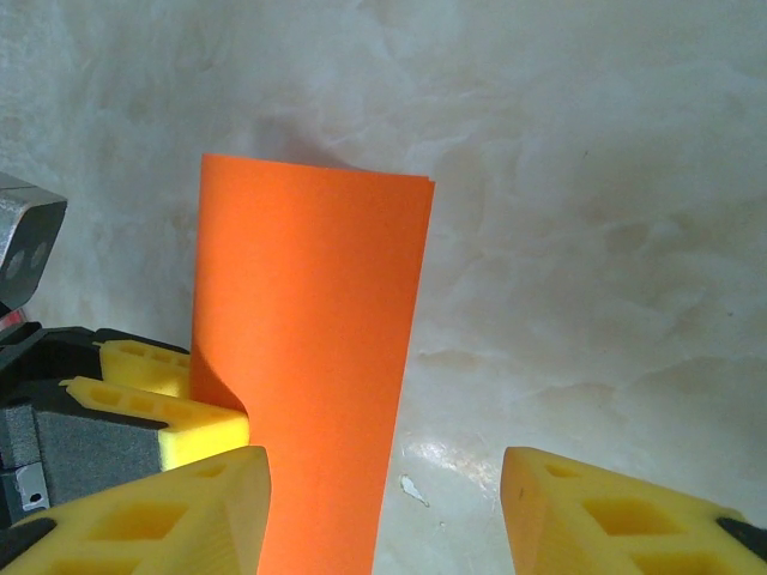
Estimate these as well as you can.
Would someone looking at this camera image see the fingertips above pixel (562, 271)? no
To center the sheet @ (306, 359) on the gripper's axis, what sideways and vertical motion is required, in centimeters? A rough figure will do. left by 3; down by 2
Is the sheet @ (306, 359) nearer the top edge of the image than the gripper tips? yes
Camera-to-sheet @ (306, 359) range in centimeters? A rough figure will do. 16
